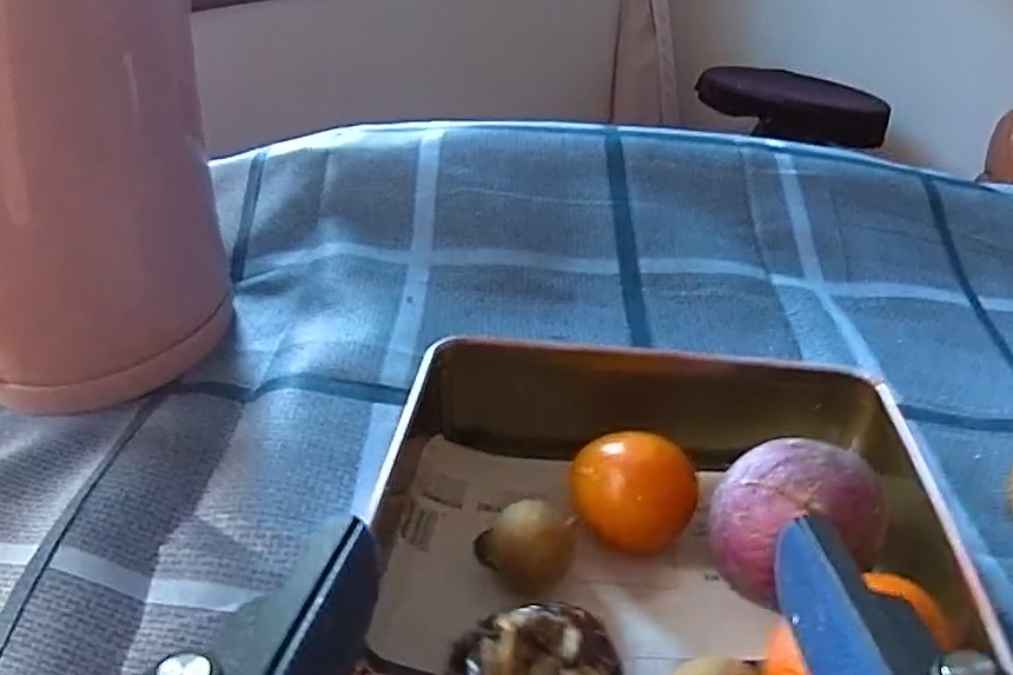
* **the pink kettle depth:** 233 millimetres
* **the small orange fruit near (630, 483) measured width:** 38 millimetres
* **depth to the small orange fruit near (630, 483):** 203 millimetres
